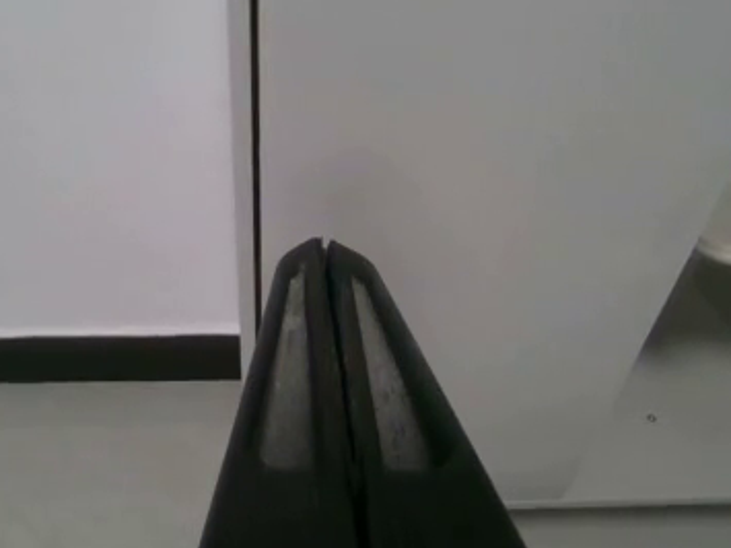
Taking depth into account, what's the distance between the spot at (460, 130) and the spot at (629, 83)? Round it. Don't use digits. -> eight centimetres
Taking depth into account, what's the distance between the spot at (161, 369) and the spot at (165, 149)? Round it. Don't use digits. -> twenty-nine centimetres
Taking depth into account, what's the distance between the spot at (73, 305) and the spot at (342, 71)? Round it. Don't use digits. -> fifty-five centimetres
